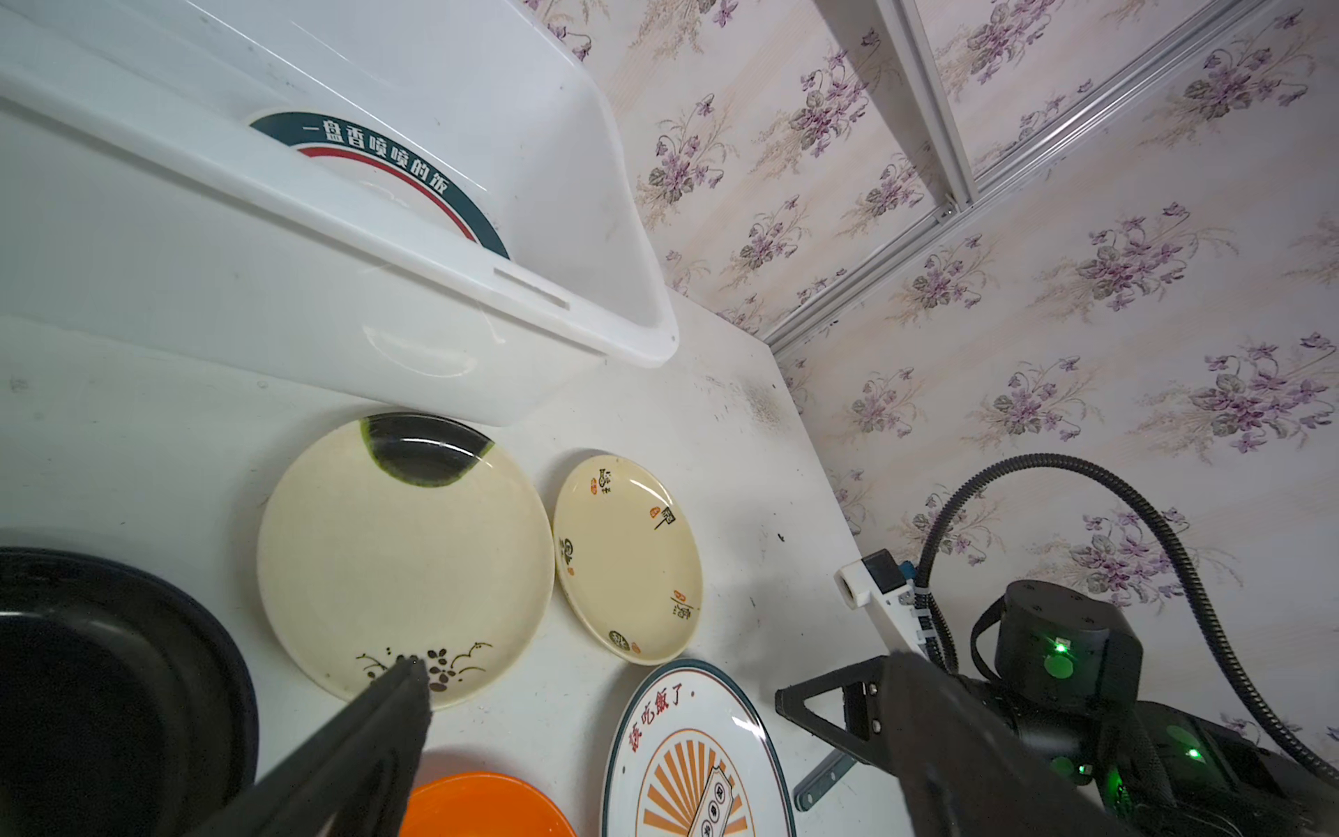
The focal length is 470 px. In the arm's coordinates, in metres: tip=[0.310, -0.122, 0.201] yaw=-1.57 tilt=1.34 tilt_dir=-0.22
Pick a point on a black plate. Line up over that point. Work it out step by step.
Black plate: pixel (144, 652)
Spot straight below the gripper: (342, 808)
Error right in the picture ~ -0.085 m
Error up in the picture ~ 0.033 m
Picture right, in the arm's axes = (cos(yaw), sin(yaw)) = (cos(-1.57), sin(-1.57)) = (0.001, -1.000)
Picture up, in the arm's axes = (-sin(yaw), cos(yaw)) = (1.000, 0.001)
Move = error right * picture right + error up * picture up = -0.085 * (0.001, -1.000) + 0.033 * (1.000, 0.001) = (0.033, 0.085) m
Goal = tip + move = (0.310, -0.122) + (0.033, 0.085) = (0.343, -0.037) m
Distance to move = sqrt(0.033**2 + 0.085**2) = 0.091 m
Lined up to begin with (within 0.02 m)? 0.091 >= 0.02, so no
